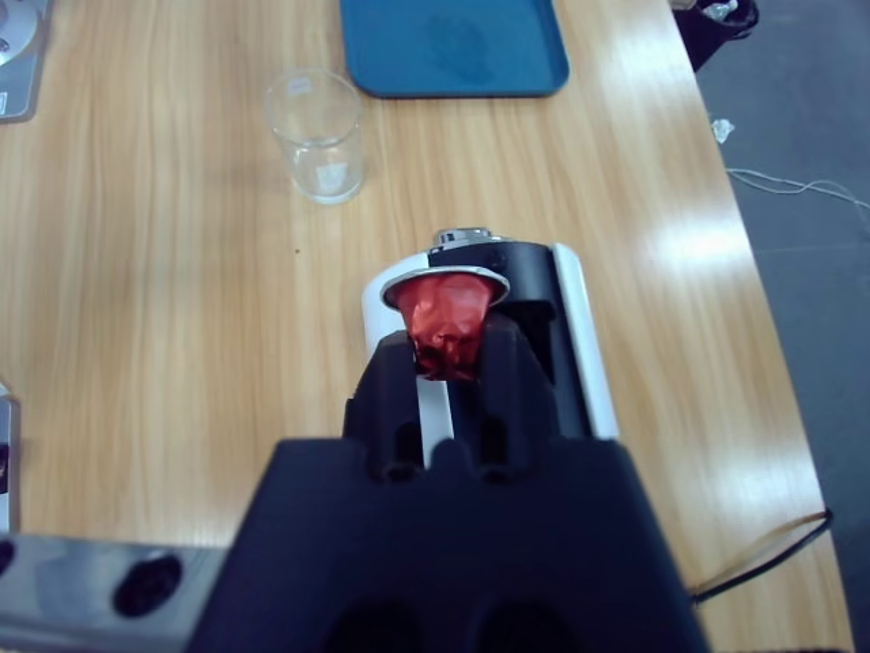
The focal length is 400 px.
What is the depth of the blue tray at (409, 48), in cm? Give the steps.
Real size ≈ 23.6 cm
Edges: (345, 48), (564, 48)
Size in pixels = 564 - 345 = 219 px
Distance = focal length × real size / size in pixels = 400 × 23.6 / 219 = 43.1 cm
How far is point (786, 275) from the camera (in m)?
1.34
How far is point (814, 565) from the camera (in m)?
0.37
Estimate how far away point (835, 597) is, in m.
0.36
